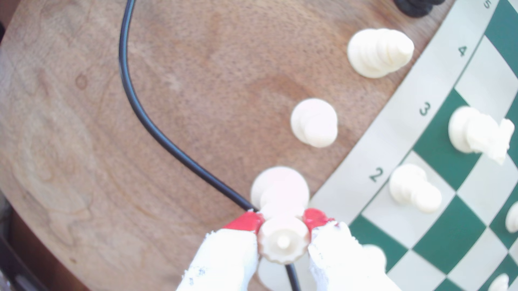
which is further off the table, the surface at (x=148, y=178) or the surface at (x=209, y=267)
The surface at (x=209, y=267).
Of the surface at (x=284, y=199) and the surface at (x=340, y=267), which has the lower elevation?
The surface at (x=284, y=199).
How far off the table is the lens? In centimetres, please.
13.6cm.
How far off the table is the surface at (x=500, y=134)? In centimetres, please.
3.5cm.
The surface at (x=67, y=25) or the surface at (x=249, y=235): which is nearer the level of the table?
The surface at (x=67, y=25).
